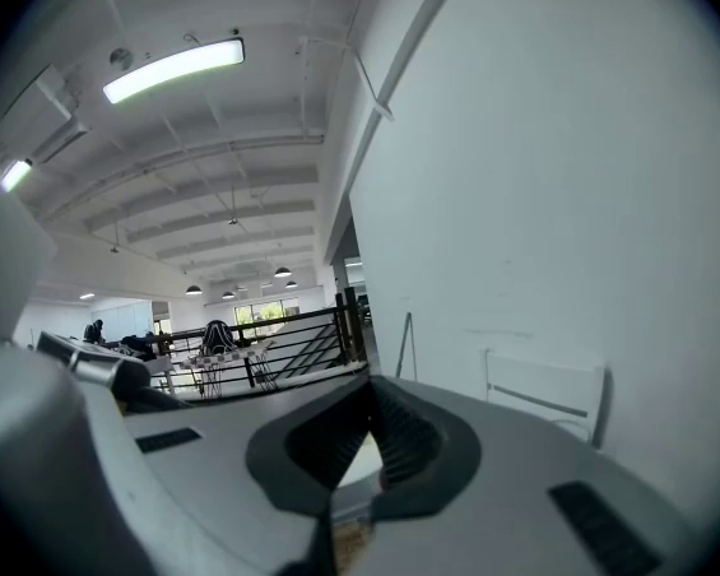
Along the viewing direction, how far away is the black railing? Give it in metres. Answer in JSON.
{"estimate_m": 2.60}
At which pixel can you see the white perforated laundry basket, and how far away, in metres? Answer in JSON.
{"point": null, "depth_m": null}
